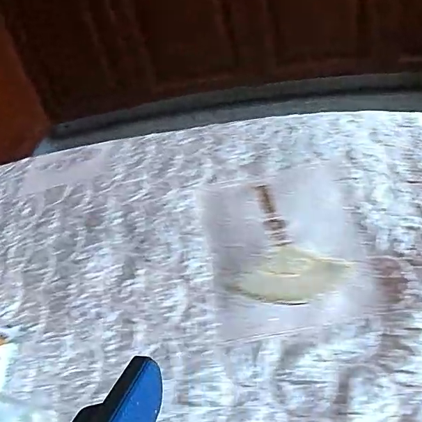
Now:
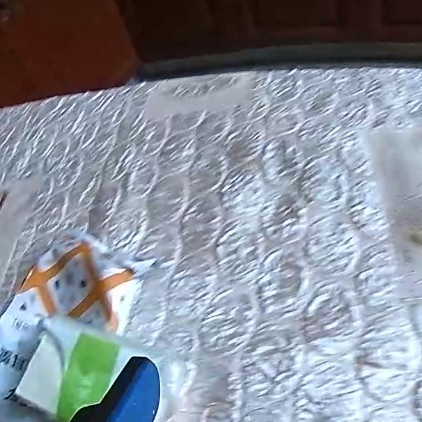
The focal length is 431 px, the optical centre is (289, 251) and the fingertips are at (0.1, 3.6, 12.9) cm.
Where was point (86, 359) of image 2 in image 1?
out of view
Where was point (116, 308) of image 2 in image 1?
out of view
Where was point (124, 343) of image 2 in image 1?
out of view
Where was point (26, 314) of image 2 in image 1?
out of view
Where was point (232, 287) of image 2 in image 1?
[84, 343]
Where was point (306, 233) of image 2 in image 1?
[142, 291]
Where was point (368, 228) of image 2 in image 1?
[194, 281]
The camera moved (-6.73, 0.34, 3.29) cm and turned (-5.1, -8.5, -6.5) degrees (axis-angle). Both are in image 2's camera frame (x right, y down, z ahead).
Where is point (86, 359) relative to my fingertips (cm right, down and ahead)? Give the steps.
Match in image 1: out of view, so can't triangulate
Depth by eye ≈ 18.5 cm
Right of the camera ≈ -9.7 cm
Down from the camera ≈ 5.2 cm
From the fingertips = (right, down, depth) - fingertips = (-9.7, 5.2, 18.5) - (0.1, 3.6, 12.9) = (-9.8, 1.6, 5.6) cm
Between the fingers? no
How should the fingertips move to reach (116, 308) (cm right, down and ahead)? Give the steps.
Match in image 1: out of view, so can't triangulate
Depth by eye ≈ 22.0 cm
Right of the camera ≈ -9.4 cm
Down from the camera ≈ 3.1 cm
From the fingertips = (right, down, depth) - fingertips = (-9.4, 3.1, 22.0) - (0.1, 3.6, 12.9) = (-9.5, -0.5, 9.1) cm
Between the fingers? no
